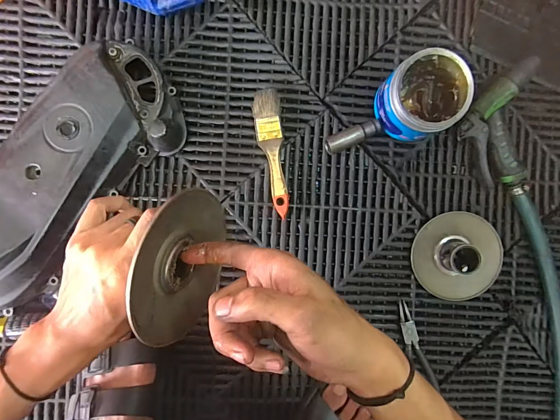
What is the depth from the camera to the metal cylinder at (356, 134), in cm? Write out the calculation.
Opposite edges: (325, 148), (380, 124)
True span parallel to the image plane ≈ 8.6 cm
Span in pixels = √((380 − 325)² + (148 − 124)²) = 60 px
Focal length ≈ 340 px
Distance from the camera = focal length × true span ÷ span in pixels = 340 × 8.6 ÷ 60 = 48.7 cm
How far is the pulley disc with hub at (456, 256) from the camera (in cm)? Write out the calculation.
Opposite edges: (410, 255), (503, 255)
True span parallel to the image plane ≈ 13.4 cm
Span in pixels = 503 − 410 = 93 px
Distance from the camera = focal length × true span ÷ span in pixels = 340 × 13.4 ÷ 93 = 49.0 cm
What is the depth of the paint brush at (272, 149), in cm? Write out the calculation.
Opposite edges: (267, 88), (282, 219)
True span parallel to the image plane ≈ 18.6 cm
Span in pixels = √((282 − 267)² + (219 − 88)²) = 132 px
Distance from the camera = focal length × true span ÷ span in pixels = 340 × 18.6 ÷ 132 = 47.9 cm
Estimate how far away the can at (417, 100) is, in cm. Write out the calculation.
Opposite edges: (375, 94), (474, 94)
True span parallel to the image plane ≈ 13.3 cm
Span in pixels = 474 − 375 = 99 px
Distance from the camera = focal length × true span ÷ span in pixels = 340 × 13.3 ÷ 99 = 45.7 cm
